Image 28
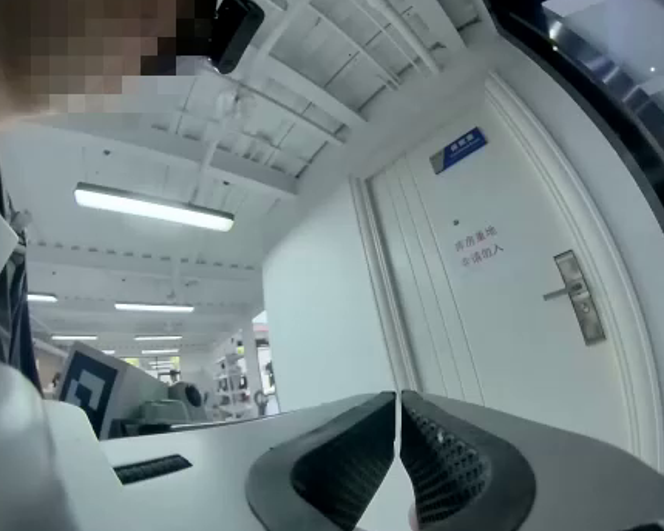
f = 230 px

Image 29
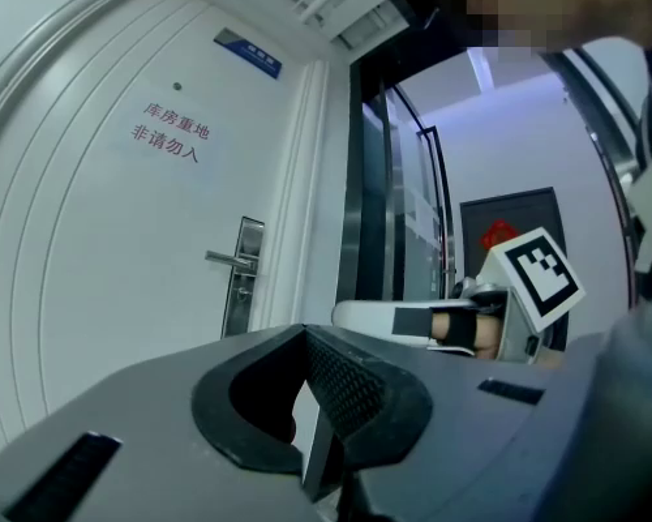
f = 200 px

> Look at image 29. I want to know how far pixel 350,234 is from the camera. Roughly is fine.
74 centimeters.
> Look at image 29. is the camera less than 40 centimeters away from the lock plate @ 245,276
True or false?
False.
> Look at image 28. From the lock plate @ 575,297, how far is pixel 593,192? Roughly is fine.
37 centimeters.
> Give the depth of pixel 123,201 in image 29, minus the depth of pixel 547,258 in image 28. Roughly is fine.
-31 centimeters.
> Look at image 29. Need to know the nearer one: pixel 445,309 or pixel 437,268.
Pixel 445,309.
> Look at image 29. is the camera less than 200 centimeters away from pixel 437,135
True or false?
True.
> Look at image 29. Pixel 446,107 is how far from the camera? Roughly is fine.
310 centimeters.
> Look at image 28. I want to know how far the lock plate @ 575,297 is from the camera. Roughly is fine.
49 centimeters.
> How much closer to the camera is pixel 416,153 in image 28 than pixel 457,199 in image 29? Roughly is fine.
208 centimeters.
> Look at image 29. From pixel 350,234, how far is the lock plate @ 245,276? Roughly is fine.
42 centimeters.
